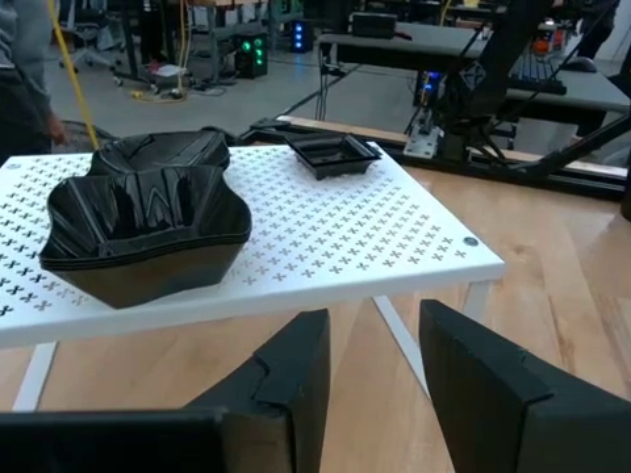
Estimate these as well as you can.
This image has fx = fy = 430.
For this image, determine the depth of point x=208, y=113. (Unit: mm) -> 3475
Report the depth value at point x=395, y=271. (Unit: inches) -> 9.4
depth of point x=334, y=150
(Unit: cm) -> 36.3
